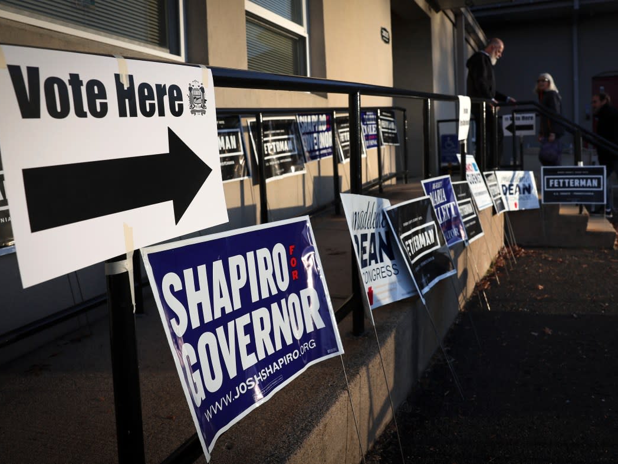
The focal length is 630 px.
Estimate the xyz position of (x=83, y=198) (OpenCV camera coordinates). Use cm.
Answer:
(-48, -7, 133)

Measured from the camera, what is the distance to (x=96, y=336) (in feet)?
11.0

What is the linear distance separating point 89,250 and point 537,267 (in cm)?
632

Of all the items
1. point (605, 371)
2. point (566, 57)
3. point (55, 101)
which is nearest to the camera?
point (55, 101)

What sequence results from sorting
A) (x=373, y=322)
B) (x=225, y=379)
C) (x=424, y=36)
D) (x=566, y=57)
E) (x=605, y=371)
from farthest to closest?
(x=566, y=57), (x=424, y=36), (x=605, y=371), (x=373, y=322), (x=225, y=379)

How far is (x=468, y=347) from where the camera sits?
4.36 meters

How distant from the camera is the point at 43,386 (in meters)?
2.72

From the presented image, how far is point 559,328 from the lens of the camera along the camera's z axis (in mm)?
4717

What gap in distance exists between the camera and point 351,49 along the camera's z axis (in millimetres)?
8373

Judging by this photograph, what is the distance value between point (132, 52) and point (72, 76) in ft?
10.4

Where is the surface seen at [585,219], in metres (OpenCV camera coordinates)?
(3.49, -0.16, 7.97)

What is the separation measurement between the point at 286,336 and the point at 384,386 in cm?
107

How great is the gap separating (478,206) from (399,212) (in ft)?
9.56

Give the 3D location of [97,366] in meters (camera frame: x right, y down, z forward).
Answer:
(-0.98, 0.62, 2.92)

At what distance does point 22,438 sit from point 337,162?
479 centimetres

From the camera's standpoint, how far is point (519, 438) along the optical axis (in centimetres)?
301

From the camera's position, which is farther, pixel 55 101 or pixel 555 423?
pixel 555 423

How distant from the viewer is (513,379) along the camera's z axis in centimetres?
378

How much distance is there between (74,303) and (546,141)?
8180 millimetres

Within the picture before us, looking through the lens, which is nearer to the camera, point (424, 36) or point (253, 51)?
point (253, 51)

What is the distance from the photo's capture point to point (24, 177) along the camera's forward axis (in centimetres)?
119

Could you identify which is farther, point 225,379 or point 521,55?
point 521,55

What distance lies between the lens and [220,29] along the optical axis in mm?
5178
